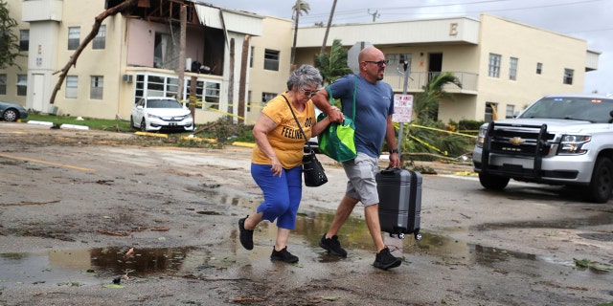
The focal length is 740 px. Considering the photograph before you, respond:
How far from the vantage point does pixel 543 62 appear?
152ft

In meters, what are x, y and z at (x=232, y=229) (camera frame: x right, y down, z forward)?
(-0.82, 0.85, 8.24)

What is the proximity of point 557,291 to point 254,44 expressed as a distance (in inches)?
1716

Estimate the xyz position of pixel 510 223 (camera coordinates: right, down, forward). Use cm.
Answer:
(289, 100, 1050)

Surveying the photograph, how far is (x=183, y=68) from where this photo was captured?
36.0 meters

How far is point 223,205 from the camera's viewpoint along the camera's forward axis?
33.4 feet

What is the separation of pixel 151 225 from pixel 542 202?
776 cm

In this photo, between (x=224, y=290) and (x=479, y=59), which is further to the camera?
(x=479, y=59)

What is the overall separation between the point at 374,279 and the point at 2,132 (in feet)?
65.0

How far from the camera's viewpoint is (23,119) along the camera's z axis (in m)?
34.8

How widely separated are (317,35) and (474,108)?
12.2 m

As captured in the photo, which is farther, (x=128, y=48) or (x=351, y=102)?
(x=128, y=48)

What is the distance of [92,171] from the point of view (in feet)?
41.3

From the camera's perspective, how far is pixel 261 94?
163 ft

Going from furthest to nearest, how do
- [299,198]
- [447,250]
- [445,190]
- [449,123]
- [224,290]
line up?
[449,123]
[445,190]
[447,250]
[299,198]
[224,290]

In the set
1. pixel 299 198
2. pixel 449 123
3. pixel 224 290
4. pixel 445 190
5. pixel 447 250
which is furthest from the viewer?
pixel 449 123

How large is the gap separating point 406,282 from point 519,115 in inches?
378

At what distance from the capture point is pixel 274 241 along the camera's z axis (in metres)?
7.70

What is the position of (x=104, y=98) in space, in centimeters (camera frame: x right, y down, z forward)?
(-1117, -305, 4112)

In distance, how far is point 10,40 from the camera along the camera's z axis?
158ft

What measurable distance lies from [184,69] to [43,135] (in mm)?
15771

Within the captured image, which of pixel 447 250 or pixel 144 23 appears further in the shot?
pixel 144 23

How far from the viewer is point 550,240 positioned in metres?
9.09
